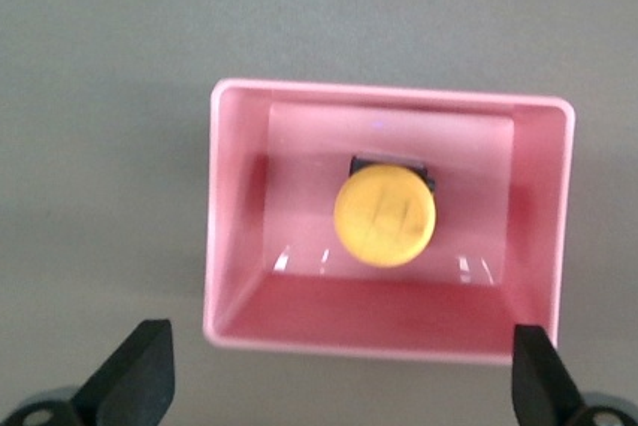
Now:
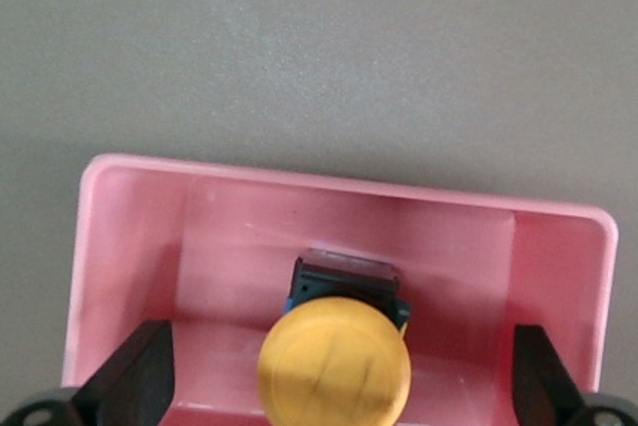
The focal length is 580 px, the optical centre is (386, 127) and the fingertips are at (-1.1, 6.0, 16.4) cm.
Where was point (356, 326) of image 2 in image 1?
[397, 181]
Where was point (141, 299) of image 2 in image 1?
[246, 187]
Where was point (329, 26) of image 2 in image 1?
out of view
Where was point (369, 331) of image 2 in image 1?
[407, 182]
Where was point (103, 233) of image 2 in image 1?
[226, 134]
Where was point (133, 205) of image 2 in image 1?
[240, 117]
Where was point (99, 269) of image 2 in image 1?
[225, 158]
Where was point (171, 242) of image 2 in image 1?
[261, 150]
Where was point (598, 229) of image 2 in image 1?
[561, 114]
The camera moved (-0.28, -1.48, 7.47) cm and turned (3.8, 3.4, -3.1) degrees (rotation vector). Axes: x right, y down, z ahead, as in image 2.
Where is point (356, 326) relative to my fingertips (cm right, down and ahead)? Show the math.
Match in image 1: (397, 181)
Lens distortion: small
With the camera's turn undone = (397, 181) rotated by (-3.8, -3.4, 3.1) degrees = (359, 220)
Shift in y = 220 - 326 = -106 px
Pixels from centre = 220 - 127 = 93 px
Depth = (focal length * move down - pixels from centre * move ahead) / shift = (580 * (-1.48) - 93 * 7.47) / (-106) = (-858.4 - 694.71) / (-106) = -1553.11 / (-106) = 14.7 cm
Right of the camera = (x - centre x) * depth / focal length = (356 - 386) * 14.7 / 580 = -0.8 cm
Down from the camera = (y - centre y) * depth / focal length = (326 - 127) * 14.7 / 580 = 5.0 cm
Offset = (right, down, depth) - fingertips = (-0.8, 5.0, 14.7) - (-1.1, 6.0, 16.4) = (0.3, -1.0, -1.7) cm
Would closing now pinch that exact spot? maybe
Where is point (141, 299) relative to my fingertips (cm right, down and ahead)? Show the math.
Match in image 1: (246, 187)
Lens distortion: small
With the camera's turn undone = (246, 187) rotated by (-3.8, -3.4, 3.1) degrees = (203, 219)
Shift in y = 219 - 299 = -80 px
Pixels from centre = 219 - 127 = 92 px
Depth = (focal length * move down - pixels from centre * move ahead) / shift = (580 * (-1.48) - 92 * 7.47) / (-80) = (-858.4 - 687.24) / (-80) = -1545.64 / (-80) = 19.3 cm
Right of the camera = (x - centre x) * depth / focal length = (141 - 386) * 19.3 / 580 = -8.2 cm
Down from the camera = (y - centre y) * depth / focal length = (299 - 127) * 19.3 / 580 = 5.7 cm
Offset = (right, down, depth) - fingertips = (-8.2, 5.7, 19.3) - (-1.1, 6.0, 16.4) = (-7.1, -0.3, 2.9) cm
Would closing now pinch that exact spot? no
